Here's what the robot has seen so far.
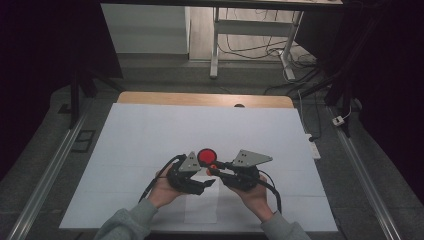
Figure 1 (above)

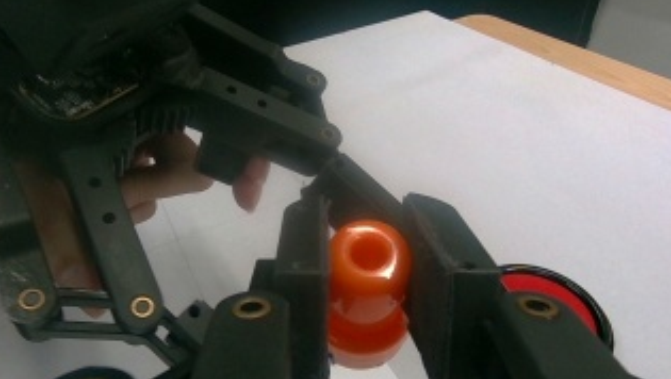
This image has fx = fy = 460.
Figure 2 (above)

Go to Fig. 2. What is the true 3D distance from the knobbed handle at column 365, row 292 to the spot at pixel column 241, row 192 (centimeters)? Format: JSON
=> {"estimate_cm": 8.6}
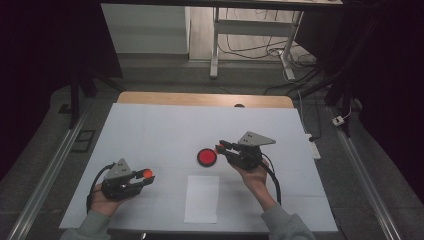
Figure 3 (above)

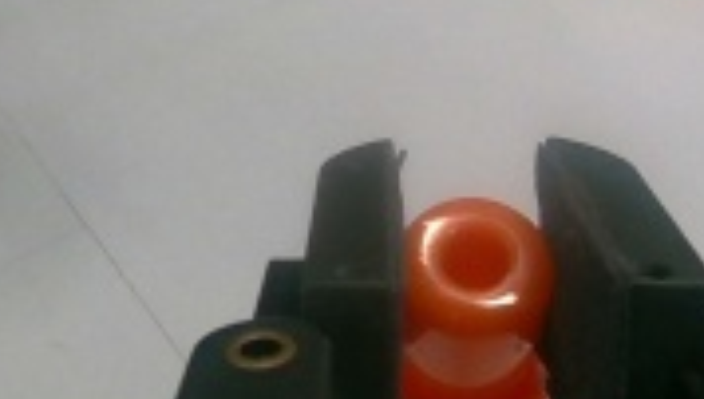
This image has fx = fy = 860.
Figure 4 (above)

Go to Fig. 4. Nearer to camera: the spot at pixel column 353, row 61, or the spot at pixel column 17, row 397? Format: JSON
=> {"estimate": "spot at pixel column 17, row 397"}
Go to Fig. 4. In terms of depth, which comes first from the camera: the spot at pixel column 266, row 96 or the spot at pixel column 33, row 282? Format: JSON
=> {"estimate": "spot at pixel column 33, row 282"}
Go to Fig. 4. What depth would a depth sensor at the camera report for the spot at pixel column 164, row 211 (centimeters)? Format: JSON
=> {"estimate_cm": 31.2}
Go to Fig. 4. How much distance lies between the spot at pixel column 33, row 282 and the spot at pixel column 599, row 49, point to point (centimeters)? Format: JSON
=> {"estimate_cm": 24.2}
